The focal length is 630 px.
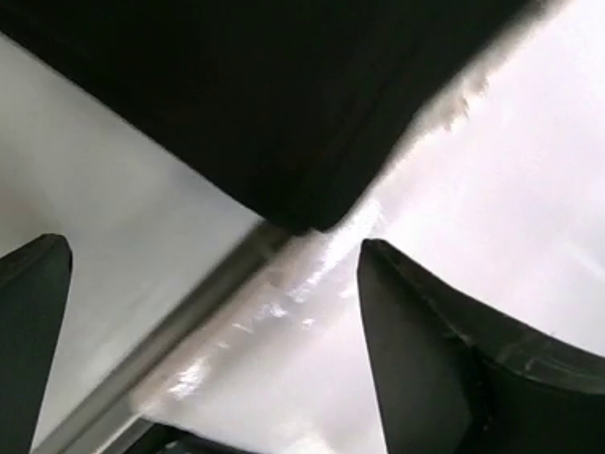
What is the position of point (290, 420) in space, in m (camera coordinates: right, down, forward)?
(-0.005, 0.074, 0.249)

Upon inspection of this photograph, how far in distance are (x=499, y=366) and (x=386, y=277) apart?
0.151 ft

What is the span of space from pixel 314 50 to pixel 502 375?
96 millimetres

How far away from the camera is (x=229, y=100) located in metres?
0.144

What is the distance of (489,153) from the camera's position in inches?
8.13

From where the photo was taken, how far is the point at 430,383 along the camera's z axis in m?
0.098

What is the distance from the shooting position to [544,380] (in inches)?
2.79

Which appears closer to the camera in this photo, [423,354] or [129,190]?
[423,354]

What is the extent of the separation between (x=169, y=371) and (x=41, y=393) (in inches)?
2.57

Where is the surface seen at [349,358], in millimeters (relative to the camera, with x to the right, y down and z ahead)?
(17, 48, 241)

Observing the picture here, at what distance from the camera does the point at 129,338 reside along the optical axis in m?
0.182

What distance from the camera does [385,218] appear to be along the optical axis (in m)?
0.200

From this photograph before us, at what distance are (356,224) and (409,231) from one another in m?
0.024

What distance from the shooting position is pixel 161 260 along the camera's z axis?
169mm

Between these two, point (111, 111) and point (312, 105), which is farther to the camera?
point (312, 105)

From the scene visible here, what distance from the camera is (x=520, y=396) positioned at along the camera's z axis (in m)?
0.068

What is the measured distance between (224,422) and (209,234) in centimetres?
8.5

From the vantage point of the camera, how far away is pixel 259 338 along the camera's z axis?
0.670 ft

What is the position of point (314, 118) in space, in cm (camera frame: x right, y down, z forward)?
(0.3, -2.8, 16.0)

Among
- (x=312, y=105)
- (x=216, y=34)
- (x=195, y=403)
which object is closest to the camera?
(x=216, y=34)

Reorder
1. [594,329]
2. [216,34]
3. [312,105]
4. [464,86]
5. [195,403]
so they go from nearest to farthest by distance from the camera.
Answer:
1. [216,34]
2. [312,105]
3. [464,86]
4. [195,403]
5. [594,329]

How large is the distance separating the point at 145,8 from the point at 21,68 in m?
0.027

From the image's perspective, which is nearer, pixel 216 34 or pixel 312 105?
pixel 216 34
